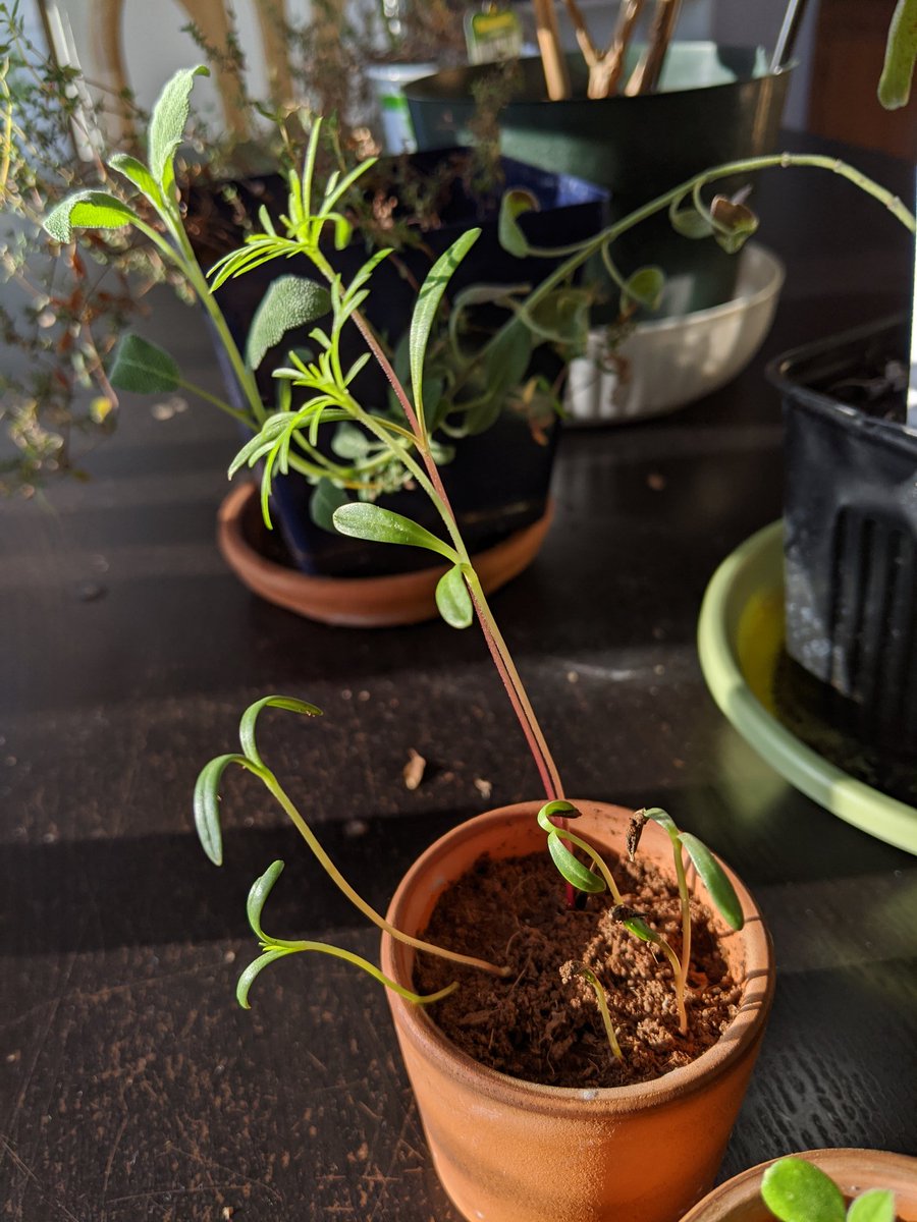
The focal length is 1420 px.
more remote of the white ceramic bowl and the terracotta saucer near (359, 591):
the white ceramic bowl
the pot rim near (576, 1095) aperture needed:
73 mm
